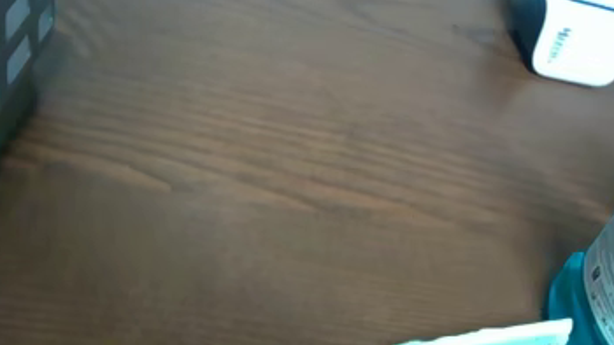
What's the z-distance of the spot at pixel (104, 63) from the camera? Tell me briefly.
Maybe 0.369 meters.
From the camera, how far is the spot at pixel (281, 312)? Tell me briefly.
Depth: 0.260 meters.
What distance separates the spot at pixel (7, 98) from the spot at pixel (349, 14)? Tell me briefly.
About 0.276 meters.
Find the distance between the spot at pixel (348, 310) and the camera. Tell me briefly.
Maybe 0.265 meters.
